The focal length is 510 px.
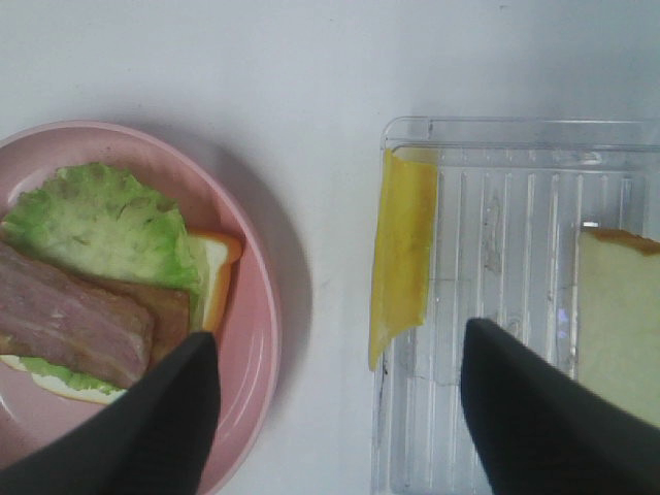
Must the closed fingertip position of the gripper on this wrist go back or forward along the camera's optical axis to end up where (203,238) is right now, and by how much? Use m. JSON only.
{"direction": "forward", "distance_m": 0.135}

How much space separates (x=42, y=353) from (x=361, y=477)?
0.177 meters

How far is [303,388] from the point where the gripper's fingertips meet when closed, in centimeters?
16.8

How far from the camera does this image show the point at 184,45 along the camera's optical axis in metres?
0.280

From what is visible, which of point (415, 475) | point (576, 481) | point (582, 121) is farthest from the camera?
point (415, 475)

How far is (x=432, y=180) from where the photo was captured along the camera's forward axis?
259 millimetres

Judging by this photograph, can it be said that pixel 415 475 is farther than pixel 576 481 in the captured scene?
Yes

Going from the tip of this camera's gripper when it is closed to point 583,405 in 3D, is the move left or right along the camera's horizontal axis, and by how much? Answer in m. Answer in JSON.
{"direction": "right", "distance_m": 0.039}

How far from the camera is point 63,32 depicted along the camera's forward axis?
289 mm

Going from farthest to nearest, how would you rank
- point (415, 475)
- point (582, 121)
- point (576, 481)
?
point (415, 475)
point (582, 121)
point (576, 481)

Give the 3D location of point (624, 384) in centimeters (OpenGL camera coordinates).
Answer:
(12.3, -6.5, -21.7)

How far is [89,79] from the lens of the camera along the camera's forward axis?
28.9cm

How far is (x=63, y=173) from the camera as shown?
26.6 centimetres

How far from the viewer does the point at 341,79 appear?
26.9cm

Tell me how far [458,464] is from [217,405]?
194mm

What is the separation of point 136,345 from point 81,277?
47 millimetres

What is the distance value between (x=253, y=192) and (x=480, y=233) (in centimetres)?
12.1

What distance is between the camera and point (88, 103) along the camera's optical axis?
0.951ft

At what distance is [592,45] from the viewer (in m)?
0.251

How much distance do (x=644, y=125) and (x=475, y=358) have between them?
20.0 cm

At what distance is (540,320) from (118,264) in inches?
8.40

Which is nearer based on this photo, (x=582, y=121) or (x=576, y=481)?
(x=576, y=481)

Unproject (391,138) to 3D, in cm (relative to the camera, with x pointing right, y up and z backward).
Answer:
(3.2, 4.6, -26.6)

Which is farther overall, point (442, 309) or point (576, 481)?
point (442, 309)

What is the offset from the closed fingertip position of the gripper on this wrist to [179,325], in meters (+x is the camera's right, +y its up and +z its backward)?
(-0.073, -0.015, -0.130)

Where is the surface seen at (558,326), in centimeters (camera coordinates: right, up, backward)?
(11.3, -4.9, -25.8)

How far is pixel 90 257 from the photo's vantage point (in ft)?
0.862
